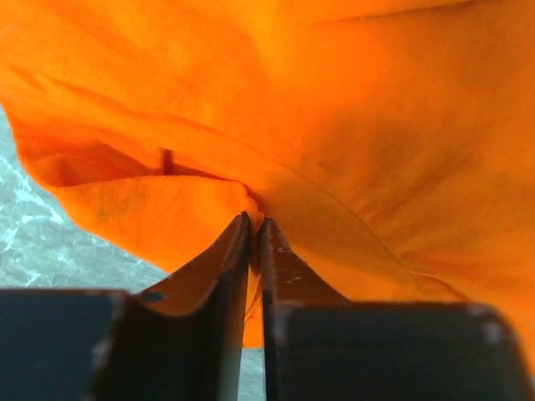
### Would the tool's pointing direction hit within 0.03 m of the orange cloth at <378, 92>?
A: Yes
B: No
B

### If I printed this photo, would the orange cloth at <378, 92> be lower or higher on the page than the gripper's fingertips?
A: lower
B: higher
B

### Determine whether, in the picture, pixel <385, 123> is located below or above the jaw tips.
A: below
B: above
B

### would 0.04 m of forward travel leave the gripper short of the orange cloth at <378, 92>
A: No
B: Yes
A

